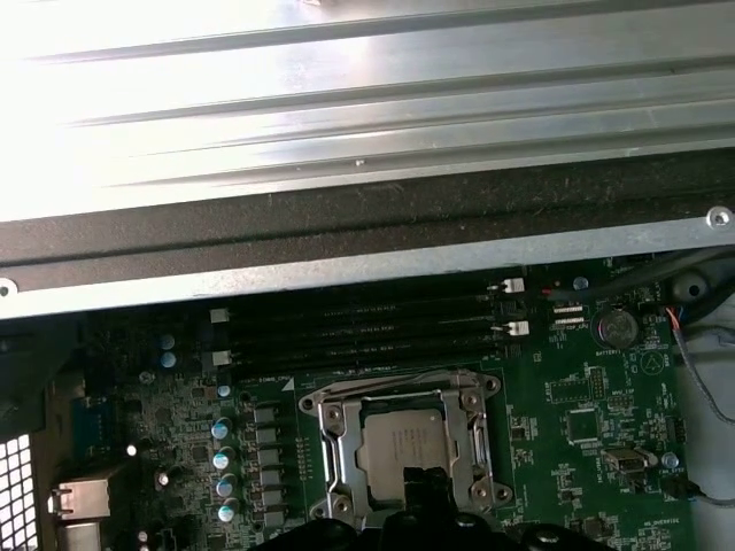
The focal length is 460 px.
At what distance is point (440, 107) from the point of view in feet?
0.860

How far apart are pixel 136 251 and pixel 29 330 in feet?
0.371

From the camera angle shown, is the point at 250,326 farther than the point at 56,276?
Yes

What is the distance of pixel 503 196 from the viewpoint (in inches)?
3.35

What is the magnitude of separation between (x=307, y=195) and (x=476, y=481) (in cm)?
19.3

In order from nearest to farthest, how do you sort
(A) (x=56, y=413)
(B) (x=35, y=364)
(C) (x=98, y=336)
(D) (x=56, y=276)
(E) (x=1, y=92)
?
(D) (x=56, y=276) < (B) (x=35, y=364) < (A) (x=56, y=413) < (C) (x=98, y=336) < (E) (x=1, y=92)

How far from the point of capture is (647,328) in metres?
0.234

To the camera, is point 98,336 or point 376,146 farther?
point 376,146

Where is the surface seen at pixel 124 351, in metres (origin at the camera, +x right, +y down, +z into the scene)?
(-0.126, 0.037, 0.234)

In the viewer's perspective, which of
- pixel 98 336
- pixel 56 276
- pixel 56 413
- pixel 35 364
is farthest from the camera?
pixel 98 336

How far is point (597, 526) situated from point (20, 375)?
268 millimetres

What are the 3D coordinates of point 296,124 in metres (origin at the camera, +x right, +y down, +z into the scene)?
(-0.041, -0.090, 0.263)

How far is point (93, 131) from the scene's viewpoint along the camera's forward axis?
261 millimetres

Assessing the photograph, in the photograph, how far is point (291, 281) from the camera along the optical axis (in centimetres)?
8.7

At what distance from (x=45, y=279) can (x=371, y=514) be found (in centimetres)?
19.2

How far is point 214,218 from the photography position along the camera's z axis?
0.085m

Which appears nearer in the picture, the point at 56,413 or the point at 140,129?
the point at 56,413

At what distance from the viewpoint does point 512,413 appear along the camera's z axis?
0.232 metres

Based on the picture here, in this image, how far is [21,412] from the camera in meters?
0.192

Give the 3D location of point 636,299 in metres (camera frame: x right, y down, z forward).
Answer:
(0.139, 0.010, 0.234)

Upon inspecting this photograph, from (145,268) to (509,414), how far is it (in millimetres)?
199

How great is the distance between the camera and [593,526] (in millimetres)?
230

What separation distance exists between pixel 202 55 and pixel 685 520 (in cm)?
36.2
